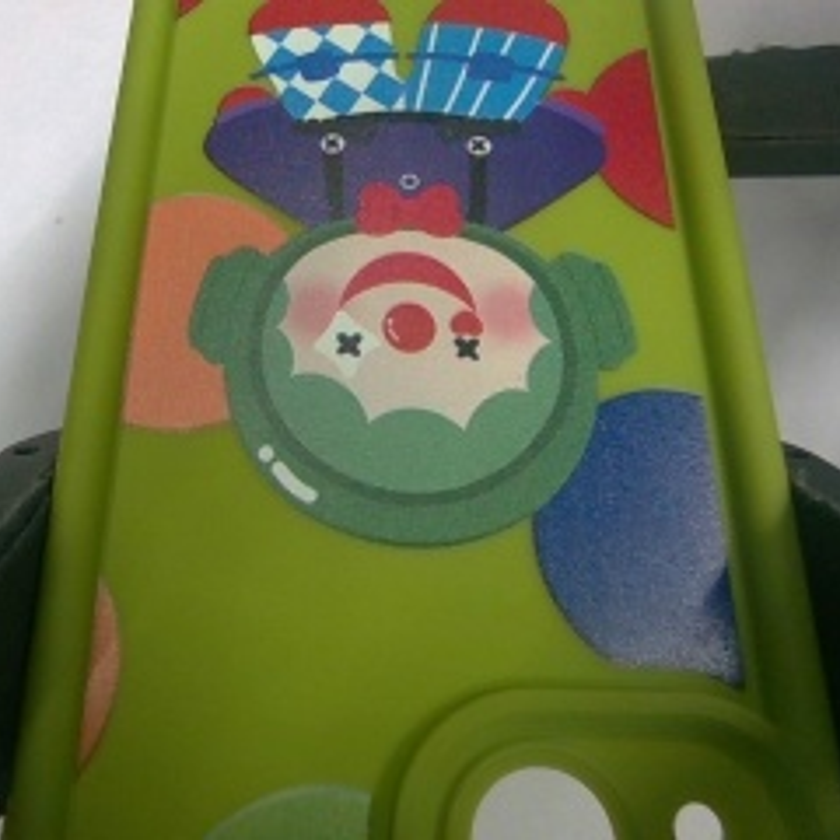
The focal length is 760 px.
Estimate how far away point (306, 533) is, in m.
0.071
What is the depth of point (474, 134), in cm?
8.4
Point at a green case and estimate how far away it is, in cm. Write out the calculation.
Pixel: (425, 575)
Edges: (68, 420), (771, 420)
Size in the image = 771 − 68 = 703 px
True size ≈ 6.8 cm
Depth = focal length × true size ÷ size in the image = 760 × 6.8 ÷ 703 = 7.4 cm
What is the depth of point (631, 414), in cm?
7.4
